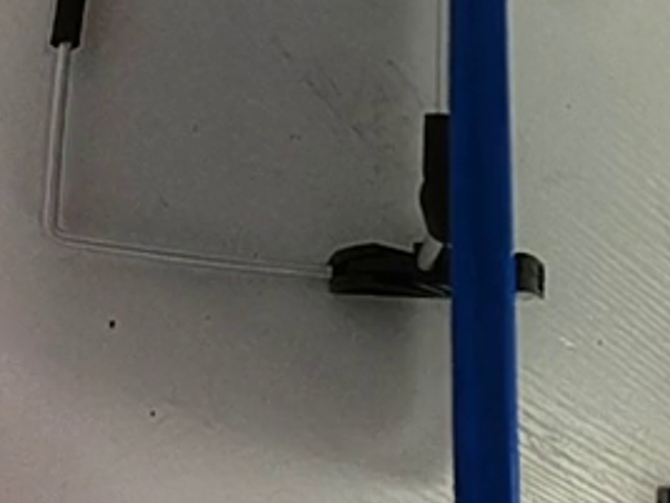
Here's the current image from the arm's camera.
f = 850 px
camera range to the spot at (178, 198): 0.292 m.
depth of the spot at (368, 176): 0.303 m.
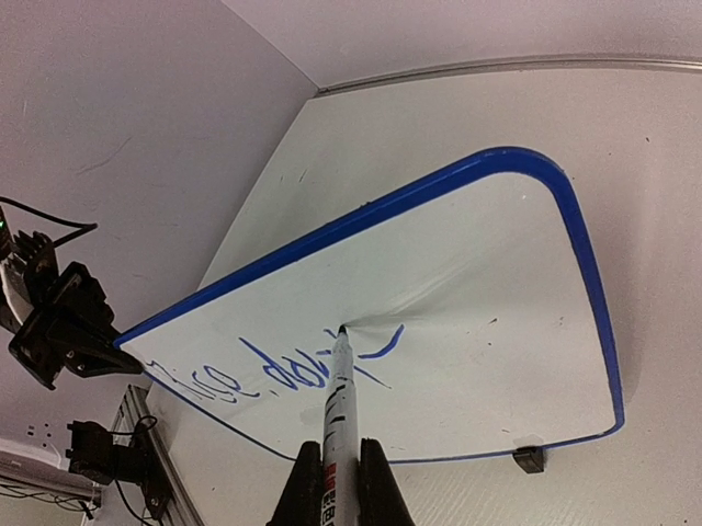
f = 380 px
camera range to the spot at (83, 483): 0.613 m.
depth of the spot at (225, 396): 0.248 m.
